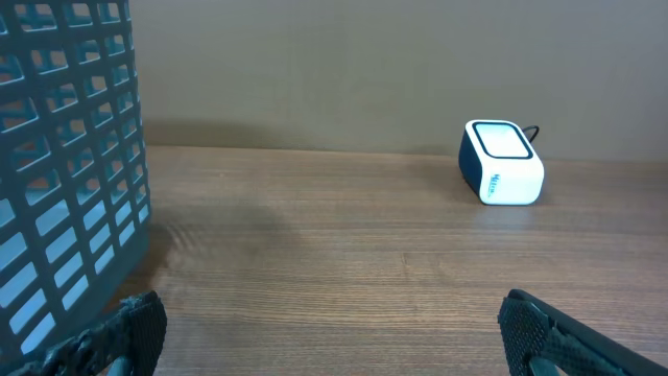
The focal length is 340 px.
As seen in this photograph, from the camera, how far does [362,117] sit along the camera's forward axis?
59.8 cm

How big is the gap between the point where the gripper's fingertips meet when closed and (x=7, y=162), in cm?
20.6

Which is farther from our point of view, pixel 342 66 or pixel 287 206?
pixel 342 66

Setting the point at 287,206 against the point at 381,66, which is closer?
the point at 287,206

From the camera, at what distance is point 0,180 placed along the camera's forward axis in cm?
18.3

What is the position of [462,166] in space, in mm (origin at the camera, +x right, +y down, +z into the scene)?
(200, -35, 534)

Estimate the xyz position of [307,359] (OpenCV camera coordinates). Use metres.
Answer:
(-0.023, 0.135, 0.266)

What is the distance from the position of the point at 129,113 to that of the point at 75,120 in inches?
2.98

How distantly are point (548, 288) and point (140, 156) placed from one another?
43.1 centimetres

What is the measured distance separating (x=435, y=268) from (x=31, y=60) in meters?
0.364

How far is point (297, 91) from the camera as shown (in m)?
0.574

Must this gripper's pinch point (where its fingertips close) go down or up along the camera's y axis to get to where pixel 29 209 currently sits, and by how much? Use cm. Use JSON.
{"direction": "up", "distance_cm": 2.1}

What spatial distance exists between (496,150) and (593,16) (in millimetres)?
270

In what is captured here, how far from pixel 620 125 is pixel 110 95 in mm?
774

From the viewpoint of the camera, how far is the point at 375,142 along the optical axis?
622 millimetres

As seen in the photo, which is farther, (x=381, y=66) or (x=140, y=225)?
(x=381, y=66)

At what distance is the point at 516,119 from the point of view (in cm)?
59.9

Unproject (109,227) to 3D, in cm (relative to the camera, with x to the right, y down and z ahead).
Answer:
(-19.9, 3.3, 29.5)

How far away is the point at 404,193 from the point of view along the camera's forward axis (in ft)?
1.643

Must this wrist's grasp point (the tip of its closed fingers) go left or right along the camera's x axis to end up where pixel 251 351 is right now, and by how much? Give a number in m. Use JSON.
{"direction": "left", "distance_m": 0.067}

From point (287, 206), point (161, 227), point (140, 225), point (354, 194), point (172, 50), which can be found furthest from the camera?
point (172, 50)

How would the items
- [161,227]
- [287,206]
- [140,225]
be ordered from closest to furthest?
1. [140,225]
2. [161,227]
3. [287,206]

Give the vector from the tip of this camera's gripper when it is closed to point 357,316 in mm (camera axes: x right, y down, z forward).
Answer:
(20, 81, 209)

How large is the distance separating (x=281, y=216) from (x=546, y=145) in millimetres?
512

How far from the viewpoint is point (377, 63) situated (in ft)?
1.802

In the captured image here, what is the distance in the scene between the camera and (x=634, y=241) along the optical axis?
413 mm

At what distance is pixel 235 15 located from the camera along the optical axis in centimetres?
51.2
